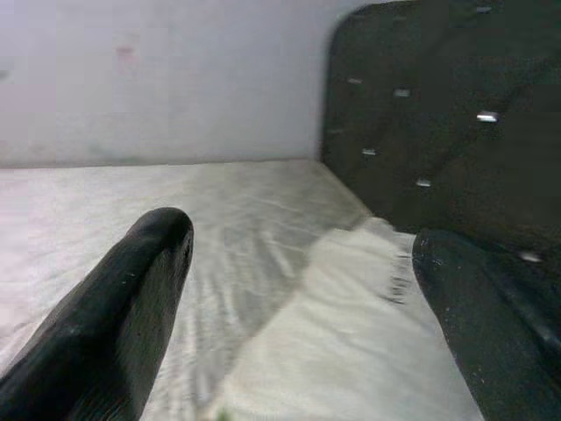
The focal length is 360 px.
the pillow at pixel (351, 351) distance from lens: 392 millimetres.
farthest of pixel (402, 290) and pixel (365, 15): Pixel (365, 15).
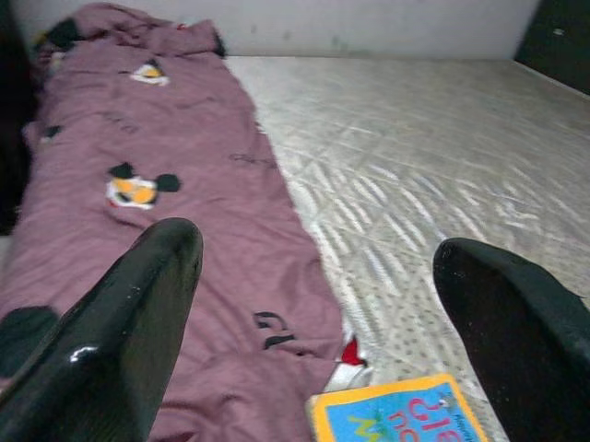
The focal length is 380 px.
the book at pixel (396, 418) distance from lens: 390 millimetres.
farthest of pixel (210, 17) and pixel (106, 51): Pixel (210, 17).
